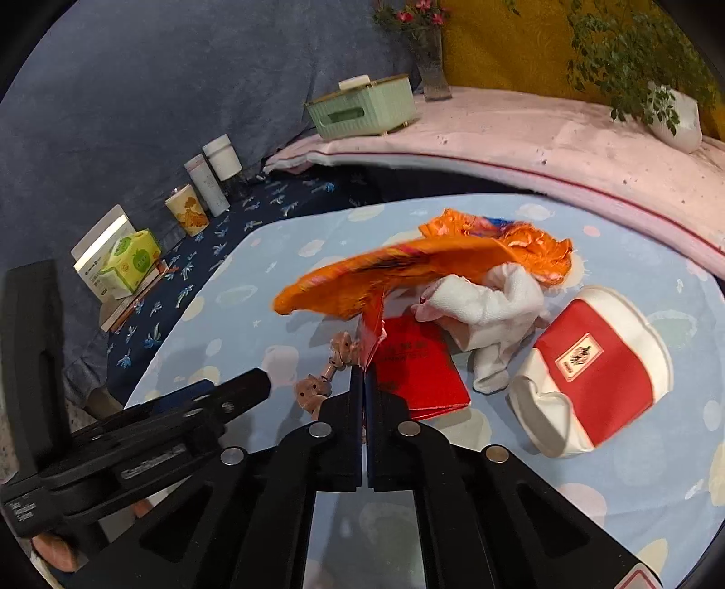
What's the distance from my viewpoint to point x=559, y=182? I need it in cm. Close to 23.1 cm.
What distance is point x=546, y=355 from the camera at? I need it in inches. About 4.7 in.
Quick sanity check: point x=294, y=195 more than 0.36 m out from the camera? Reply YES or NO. YES
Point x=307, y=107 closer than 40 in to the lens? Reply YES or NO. YES
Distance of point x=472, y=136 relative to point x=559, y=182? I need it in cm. Around 15.0 cm.
